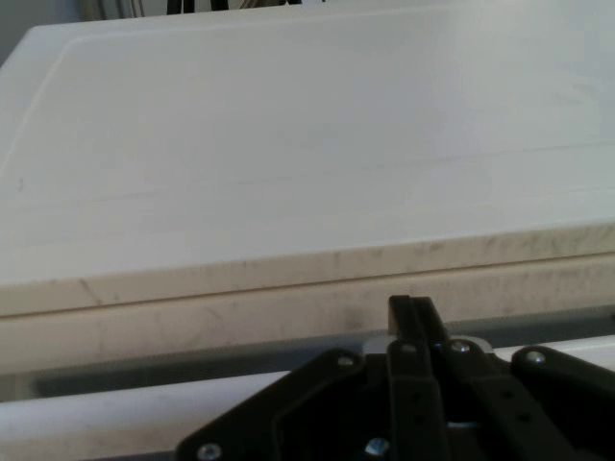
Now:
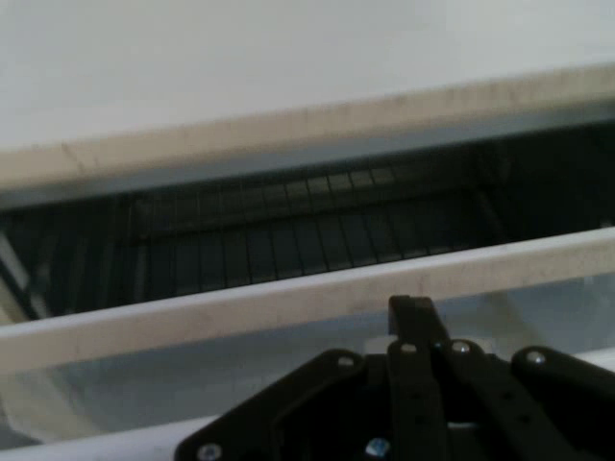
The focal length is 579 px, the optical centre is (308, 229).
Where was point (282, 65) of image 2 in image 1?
[312, 200]
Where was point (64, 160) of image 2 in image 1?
[82, 295]
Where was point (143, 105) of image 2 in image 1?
[168, 238]
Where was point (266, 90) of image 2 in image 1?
[296, 228]
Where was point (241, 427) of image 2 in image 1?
on the gripper
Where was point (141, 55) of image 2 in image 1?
[170, 178]
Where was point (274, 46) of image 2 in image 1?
[305, 176]
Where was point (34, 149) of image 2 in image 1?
[51, 284]
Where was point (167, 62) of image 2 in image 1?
[196, 189]
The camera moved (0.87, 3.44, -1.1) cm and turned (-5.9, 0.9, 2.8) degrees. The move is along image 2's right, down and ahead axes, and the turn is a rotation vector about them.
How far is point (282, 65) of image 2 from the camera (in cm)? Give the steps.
In image 1: (312, 200)
Lens distortion: small
Corrected for the turn = (312, 200) rotated by (5.9, -0.9, -2.8) degrees = (300, 140)
Shift in y = 140 - 65 = 75 px
Pixels from centre = 140 - 229 = -89 px
Depth = (focal length × move down - pixels from centre × move ahead) / shift = (579 × 3.44 - (-89) × (-1.1)) / 75 = (1991.76 - 97.9) / 75 = 1893.86 / 75 = 25.3 cm
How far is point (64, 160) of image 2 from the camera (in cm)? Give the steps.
In image 1: (82, 295)
Lens distortion: small
Corrected for the turn = (82, 295) rotated by (5.9, -0.9, -2.8) degrees = (75, 246)
Shift in y = 246 - 160 = 86 px
Pixels from centre = 246 - 229 = 17 px
Depth = (focal length × move down - pixels from centre × move ahead) / shift = (579 × 3.44 - 17 × (-1.1)) / 86 = (1991.76 - (-18.7)) / 86 = 2010.46 / 86 = 23.4 cm
